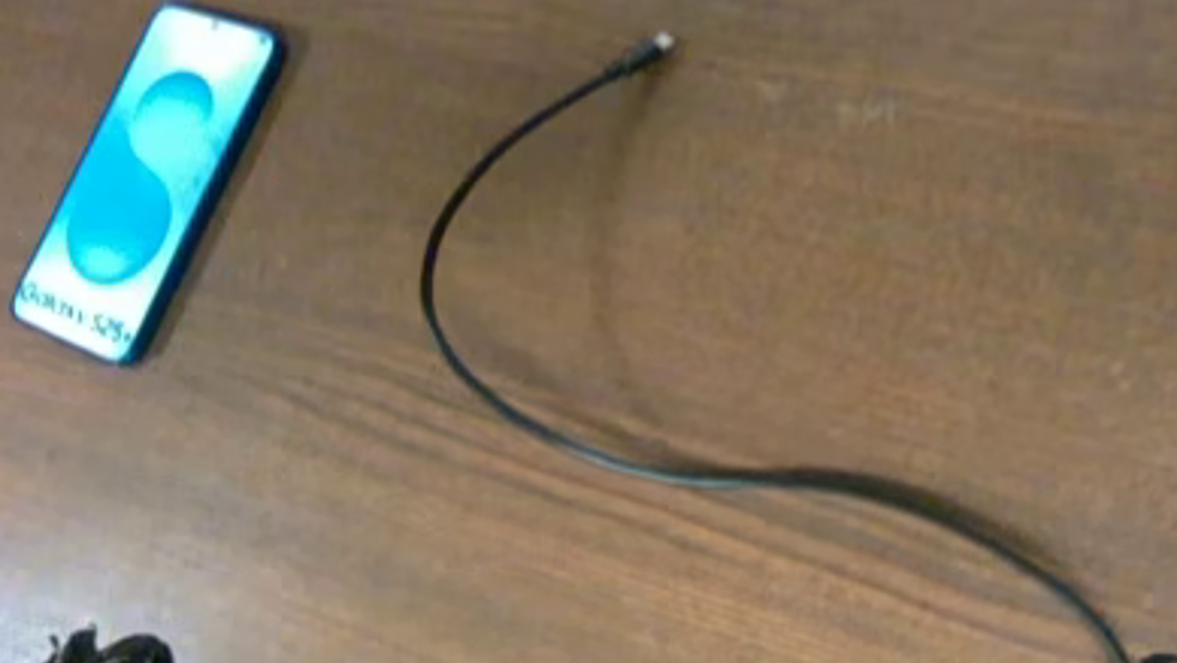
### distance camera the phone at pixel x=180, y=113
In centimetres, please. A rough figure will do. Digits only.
43

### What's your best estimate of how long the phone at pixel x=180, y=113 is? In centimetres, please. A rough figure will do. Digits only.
16

